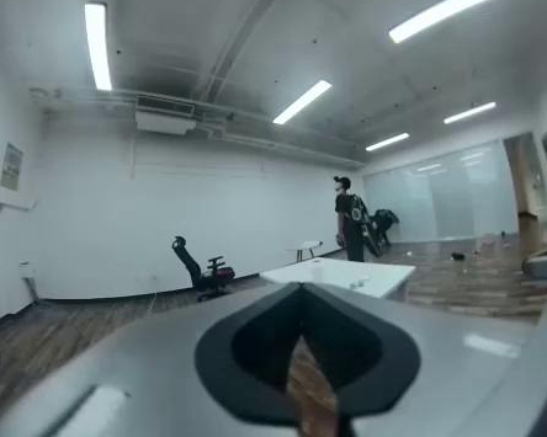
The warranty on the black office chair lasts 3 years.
depth of the table at pixel <341, 277>
In centimetres, please. No need to be exact. Write numbers in words.
Answer:
One hundred one centimetres.
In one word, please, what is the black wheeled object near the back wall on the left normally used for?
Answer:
Sitting
need distance the table at pixel <341, 277> to the surface at <136, 101>
In centimetres, please. No need to be exact. Write numbers in words.
Answer:
Three hundred nine centimetres.
How far is the surface at <277, 168> from where the picture was taken in centimetres? No need to be exact. Write numbers in words.
Answer:
Three hundred ninety-nine centimetres.
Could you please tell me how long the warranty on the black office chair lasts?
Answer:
It lasts 3 years.
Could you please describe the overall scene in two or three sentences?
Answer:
This is a wide-angle view of a sparsely furnished indoor room with white walls, wood-look flooring and bright strip lights overhead. A person in dark clothing stands beyond a white table, and a black office chair is near the back wall. A dark gripper part and a pale grey surface fill the foreground.
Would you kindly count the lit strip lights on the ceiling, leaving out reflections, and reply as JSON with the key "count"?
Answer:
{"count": 5}
360 centimetres — is the surface at <136, 101> closer than that to the camera? Return a boolean.
Answer:
True
